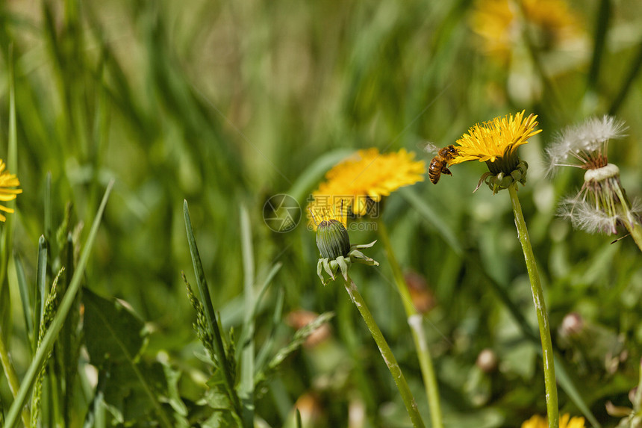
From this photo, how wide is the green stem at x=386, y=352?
4 millimetres
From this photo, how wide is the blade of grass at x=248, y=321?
4 millimetres
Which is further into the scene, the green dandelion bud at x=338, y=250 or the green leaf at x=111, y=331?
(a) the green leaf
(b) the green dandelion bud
a
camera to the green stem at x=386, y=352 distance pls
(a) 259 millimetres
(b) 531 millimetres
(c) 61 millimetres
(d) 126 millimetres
a
